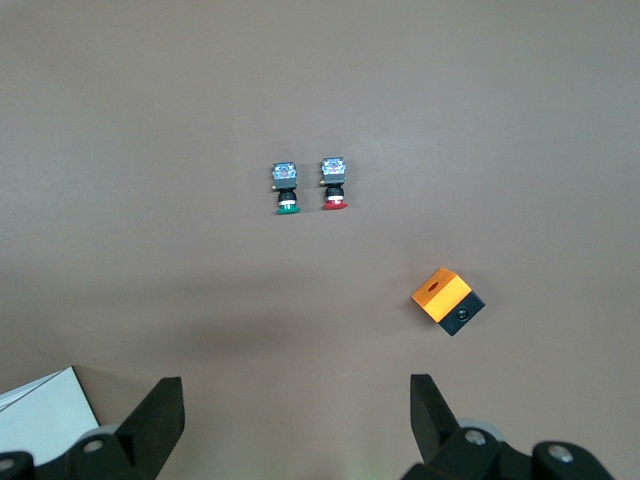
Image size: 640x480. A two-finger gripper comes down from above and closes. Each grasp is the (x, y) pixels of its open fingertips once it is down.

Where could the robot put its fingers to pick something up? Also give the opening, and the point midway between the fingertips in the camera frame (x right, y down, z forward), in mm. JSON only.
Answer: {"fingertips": [[426, 319], [465, 279]], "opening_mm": 88, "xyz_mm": [193, 91, 603]}

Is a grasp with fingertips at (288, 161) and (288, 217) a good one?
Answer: Yes

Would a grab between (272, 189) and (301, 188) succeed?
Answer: Yes

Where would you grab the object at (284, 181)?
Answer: [[270, 190], [303, 188]]

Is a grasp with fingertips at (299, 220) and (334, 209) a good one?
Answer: No

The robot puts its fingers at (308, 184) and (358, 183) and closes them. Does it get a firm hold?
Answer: Yes

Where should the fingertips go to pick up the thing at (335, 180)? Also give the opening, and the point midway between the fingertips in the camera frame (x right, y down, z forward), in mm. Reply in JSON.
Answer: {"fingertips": [[318, 185], [350, 183]], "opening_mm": 52, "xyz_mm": [19, -92, 624]}

